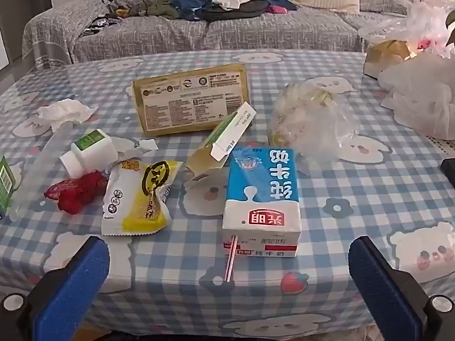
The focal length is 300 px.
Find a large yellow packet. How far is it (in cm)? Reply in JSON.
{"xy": [193, 104], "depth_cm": 39.1}
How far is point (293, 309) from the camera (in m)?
0.262
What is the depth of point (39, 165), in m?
0.368
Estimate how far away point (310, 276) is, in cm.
23.7
